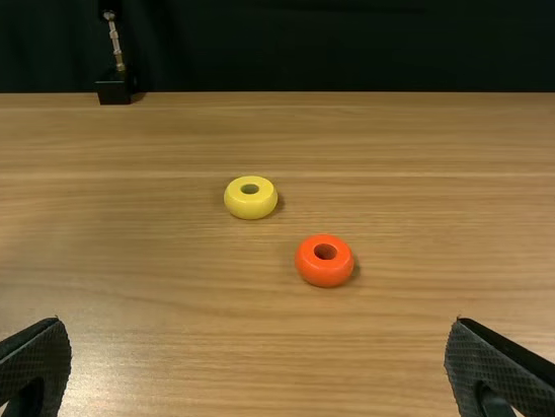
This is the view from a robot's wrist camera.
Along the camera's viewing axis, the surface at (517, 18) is 0.633 meters out.
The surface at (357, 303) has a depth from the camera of 0.286 meters.
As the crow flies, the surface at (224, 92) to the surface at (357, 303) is 0.416 meters.
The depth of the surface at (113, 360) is 0.244 meters.
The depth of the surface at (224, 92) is 0.593 meters.
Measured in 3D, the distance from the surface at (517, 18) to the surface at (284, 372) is 0.677 meters.
